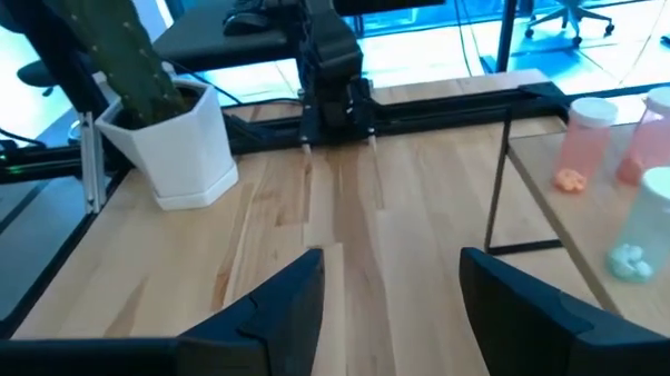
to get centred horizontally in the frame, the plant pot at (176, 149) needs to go right.
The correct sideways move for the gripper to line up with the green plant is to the left.
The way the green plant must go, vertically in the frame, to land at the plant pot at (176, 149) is down.
